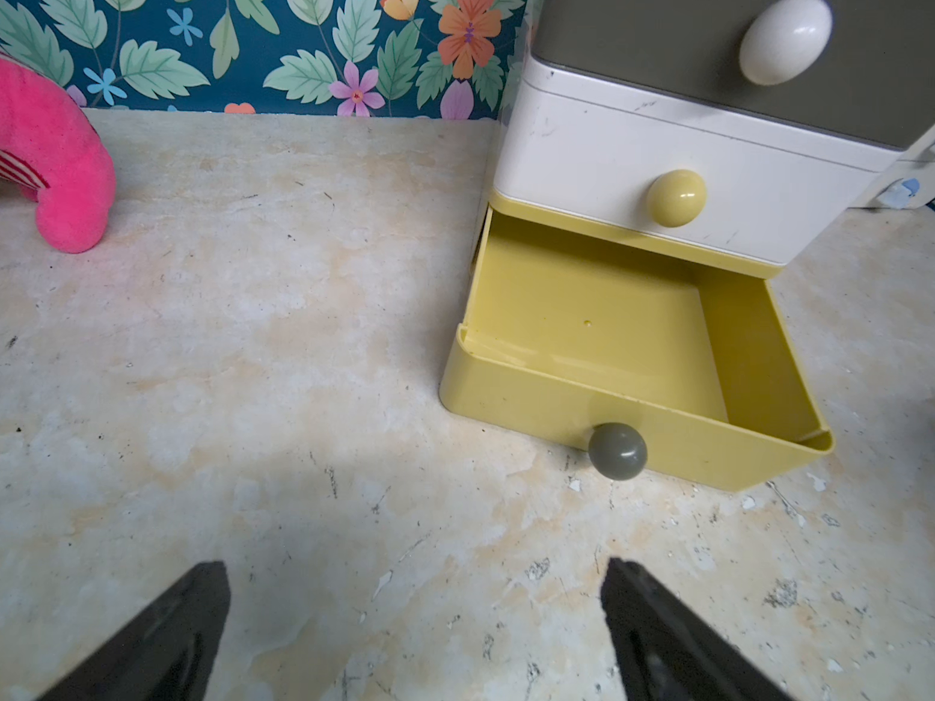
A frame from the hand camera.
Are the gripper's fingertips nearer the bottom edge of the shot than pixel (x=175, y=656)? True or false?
False
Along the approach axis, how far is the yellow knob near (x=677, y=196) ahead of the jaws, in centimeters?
16.8
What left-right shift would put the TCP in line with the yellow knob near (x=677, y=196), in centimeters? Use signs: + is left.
-13.8
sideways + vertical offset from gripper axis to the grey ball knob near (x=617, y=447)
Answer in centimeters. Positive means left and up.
(-10.1, -4.8)
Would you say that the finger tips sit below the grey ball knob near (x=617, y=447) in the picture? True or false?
True
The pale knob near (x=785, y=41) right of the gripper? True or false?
True
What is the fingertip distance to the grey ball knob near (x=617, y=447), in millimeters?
153
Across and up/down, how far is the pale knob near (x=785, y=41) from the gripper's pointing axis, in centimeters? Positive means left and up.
(-14.8, 12.0)
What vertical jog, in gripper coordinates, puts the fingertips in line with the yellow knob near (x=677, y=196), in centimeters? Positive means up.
6.1
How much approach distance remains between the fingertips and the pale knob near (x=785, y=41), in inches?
5.4
